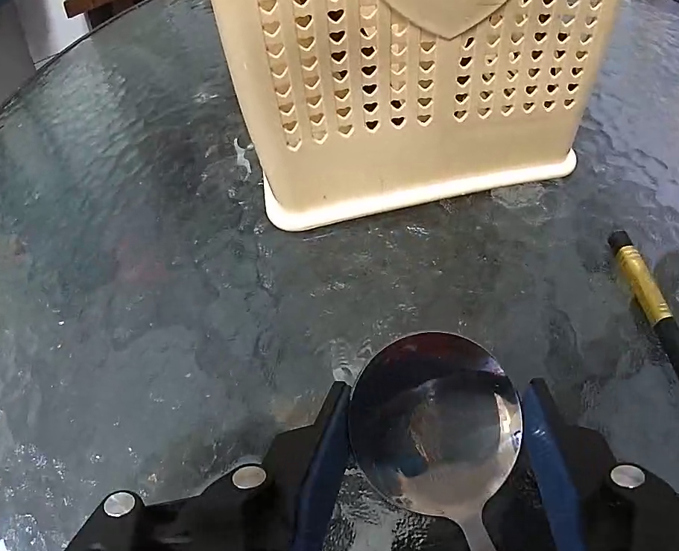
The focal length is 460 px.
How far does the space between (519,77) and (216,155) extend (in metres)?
0.145

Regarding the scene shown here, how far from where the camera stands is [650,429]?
110 millimetres

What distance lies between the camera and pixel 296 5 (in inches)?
4.17

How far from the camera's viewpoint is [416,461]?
0.106 meters

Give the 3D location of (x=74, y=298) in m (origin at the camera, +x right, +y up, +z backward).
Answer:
(-0.116, -0.010, -0.174)

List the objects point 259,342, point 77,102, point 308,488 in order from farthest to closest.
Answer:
point 77,102, point 259,342, point 308,488

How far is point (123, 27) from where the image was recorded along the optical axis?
0.384 meters

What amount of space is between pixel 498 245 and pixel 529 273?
0.016 metres

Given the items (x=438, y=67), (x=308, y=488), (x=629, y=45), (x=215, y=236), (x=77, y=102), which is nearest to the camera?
(x=308, y=488)

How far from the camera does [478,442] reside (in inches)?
4.17

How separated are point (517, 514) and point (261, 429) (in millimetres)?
78

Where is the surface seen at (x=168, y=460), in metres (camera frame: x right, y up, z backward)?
(-0.057, -0.057, -0.130)

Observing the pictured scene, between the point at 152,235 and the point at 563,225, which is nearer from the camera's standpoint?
the point at 563,225

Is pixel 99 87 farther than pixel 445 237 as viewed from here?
Yes

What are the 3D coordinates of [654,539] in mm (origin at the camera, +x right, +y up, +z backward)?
(46, -43, -50)

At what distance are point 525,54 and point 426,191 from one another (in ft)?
0.213

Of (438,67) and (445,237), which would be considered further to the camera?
(445,237)

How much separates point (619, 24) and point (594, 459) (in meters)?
0.368

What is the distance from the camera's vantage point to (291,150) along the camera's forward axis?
14.7 cm

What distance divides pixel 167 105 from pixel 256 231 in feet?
0.455

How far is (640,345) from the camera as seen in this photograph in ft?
0.418

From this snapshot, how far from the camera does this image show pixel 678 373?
0.387 feet

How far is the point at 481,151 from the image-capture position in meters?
0.162
